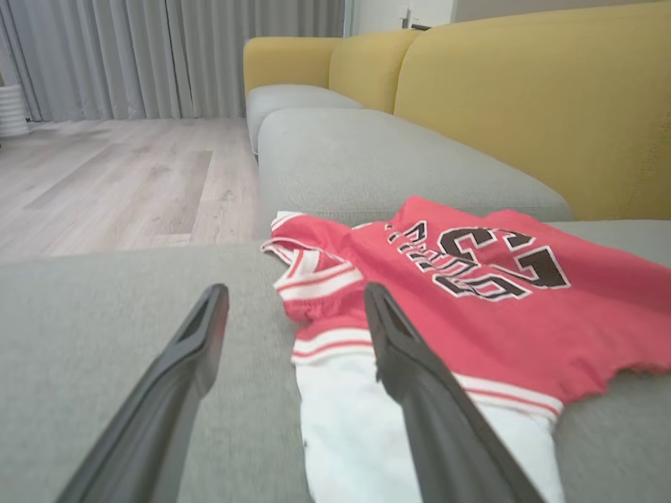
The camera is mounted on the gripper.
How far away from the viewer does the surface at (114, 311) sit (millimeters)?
248 millimeters.
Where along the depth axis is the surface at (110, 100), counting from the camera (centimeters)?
290.9 centimeters.
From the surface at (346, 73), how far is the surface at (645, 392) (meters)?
2.254 meters.
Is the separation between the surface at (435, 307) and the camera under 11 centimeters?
Nope.
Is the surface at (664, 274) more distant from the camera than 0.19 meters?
Yep.
